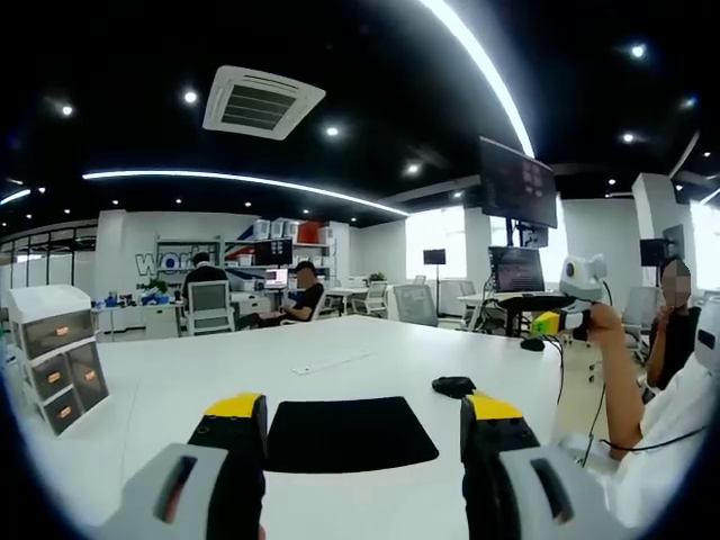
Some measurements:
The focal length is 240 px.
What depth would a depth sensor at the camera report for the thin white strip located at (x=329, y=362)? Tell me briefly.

About 0.66 meters.

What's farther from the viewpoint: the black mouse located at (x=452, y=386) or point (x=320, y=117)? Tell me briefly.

Point (x=320, y=117), by depth.

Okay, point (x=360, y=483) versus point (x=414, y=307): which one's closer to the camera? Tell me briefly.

That would be point (x=360, y=483).

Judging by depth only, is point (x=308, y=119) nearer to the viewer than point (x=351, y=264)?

yep

